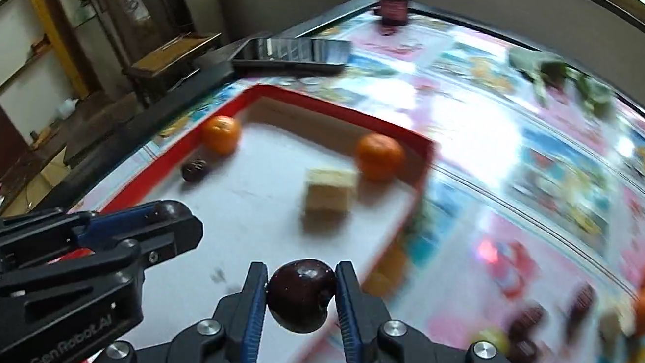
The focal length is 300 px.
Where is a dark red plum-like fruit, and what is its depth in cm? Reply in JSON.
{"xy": [301, 302], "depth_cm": 10.7}
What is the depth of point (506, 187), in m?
0.210
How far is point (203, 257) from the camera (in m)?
0.214
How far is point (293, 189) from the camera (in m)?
0.240
